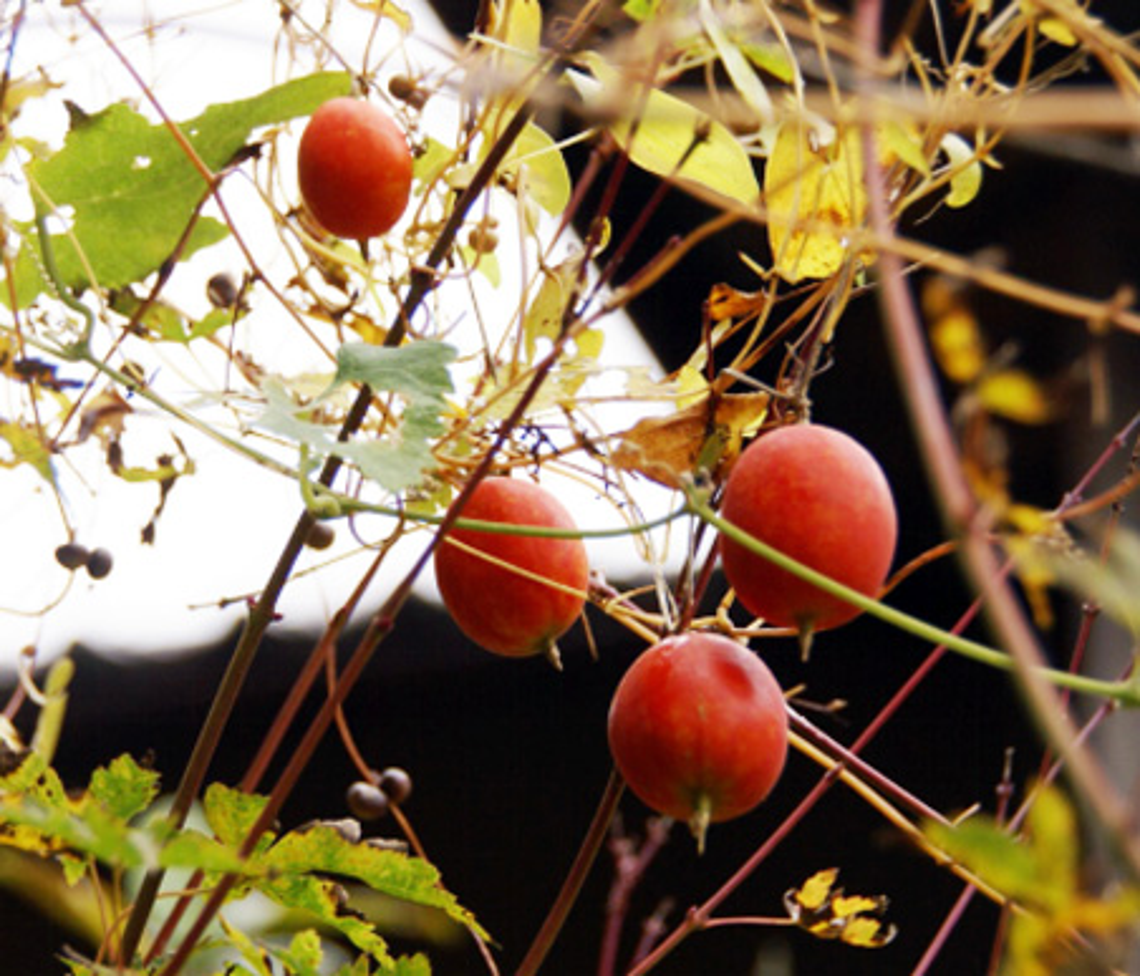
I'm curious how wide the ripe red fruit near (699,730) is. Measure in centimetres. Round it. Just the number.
5
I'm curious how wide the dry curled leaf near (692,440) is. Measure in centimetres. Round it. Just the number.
2
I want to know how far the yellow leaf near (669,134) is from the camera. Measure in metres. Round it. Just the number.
0.65
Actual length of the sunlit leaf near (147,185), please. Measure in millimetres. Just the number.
122
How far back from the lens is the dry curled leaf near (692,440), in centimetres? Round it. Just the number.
65
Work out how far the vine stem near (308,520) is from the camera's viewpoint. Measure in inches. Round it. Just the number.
24
